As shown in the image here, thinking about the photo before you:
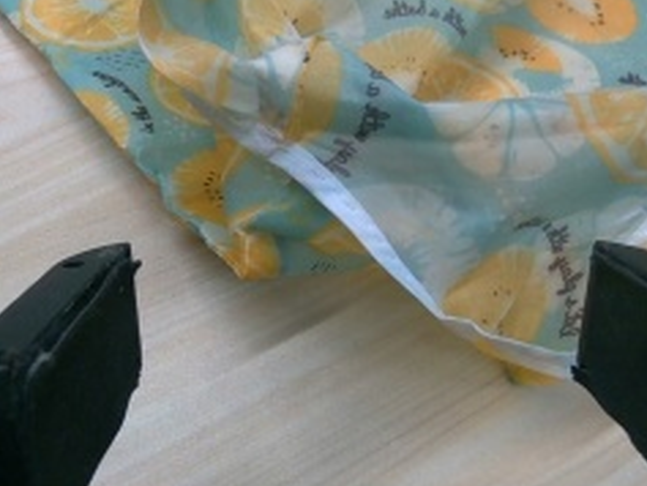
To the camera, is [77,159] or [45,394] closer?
[45,394]

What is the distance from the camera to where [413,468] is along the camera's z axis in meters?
0.156

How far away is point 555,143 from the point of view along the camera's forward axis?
139 mm

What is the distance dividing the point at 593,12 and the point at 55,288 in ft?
0.788

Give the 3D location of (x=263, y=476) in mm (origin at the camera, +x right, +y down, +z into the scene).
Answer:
(-16, 60, 154)

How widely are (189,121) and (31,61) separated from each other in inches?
2.88

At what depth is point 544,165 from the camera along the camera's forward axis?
141 mm

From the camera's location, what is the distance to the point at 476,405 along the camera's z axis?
0.164 metres

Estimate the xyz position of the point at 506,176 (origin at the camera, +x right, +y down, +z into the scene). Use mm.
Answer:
(43, -16, 140)

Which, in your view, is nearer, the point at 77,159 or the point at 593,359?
the point at 593,359

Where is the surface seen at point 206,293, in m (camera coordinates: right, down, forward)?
(-0.035, 0.015, 0.178)

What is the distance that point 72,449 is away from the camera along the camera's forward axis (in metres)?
0.073

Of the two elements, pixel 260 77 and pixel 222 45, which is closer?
pixel 260 77

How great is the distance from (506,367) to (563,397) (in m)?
0.018

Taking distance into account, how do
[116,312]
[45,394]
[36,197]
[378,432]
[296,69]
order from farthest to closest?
[36,197]
[378,432]
[296,69]
[116,312]
[45,394]

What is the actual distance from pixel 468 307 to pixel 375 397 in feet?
0.126

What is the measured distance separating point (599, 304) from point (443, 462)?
8.3 cm

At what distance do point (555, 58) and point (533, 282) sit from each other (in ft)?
0.377

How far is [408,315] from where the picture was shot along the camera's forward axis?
176 millimetres

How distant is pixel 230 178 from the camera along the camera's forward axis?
153 millimetres

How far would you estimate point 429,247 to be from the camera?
0.462ft

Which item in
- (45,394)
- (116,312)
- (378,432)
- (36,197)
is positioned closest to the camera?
(45,394)

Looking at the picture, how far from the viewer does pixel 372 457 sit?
15.7cm
